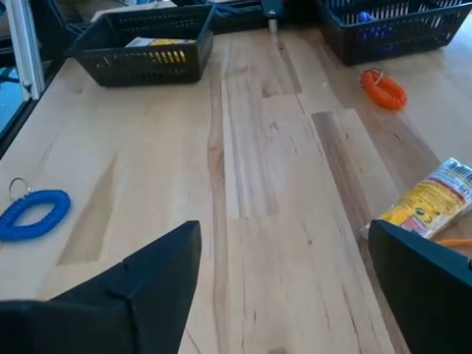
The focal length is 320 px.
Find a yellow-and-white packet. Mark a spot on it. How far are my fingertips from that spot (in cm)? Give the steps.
Where the fingertips would meet: pixel (292, 230), depth ~ 10.9 cm
Yellow-and-white packet: pixel (437, 198), depth ~ 20.9 cm
Ahead = object depth - fingertip depth = 20.9 - 10.9 = 10.0 cm
Right of the fingertips ~ 10.5 cm
Down from the fingertips ~ -0.4 cm
Straight-line distance = sqrt(ahead**2 + right**2 + down**2) = sqrt(10.0**2 + 10.5**2 + (-0.4)**2) = 14.5 cm
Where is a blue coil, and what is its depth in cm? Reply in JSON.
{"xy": [31, 215], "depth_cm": 26.2}
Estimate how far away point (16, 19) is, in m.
0.388
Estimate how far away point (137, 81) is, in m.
0.378
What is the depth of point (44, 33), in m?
0.428
